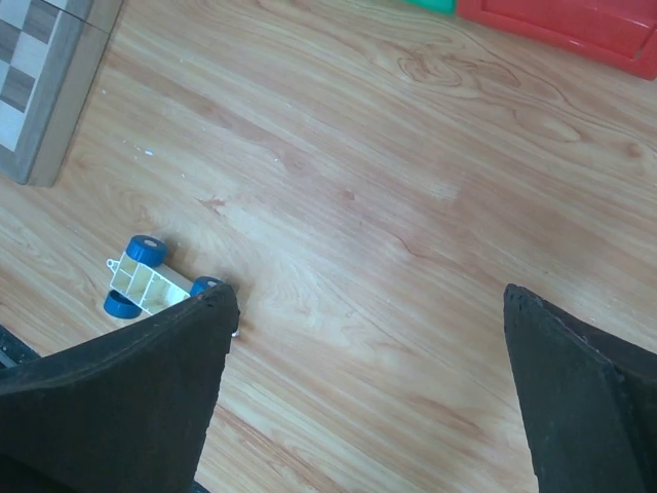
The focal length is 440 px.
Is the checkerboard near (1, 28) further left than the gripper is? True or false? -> true
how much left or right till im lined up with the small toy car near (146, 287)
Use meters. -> left: 0.17 meters
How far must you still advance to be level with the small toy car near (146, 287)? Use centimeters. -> 11 centimeters
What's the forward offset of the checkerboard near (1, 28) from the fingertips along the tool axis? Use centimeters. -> 29 centimeters
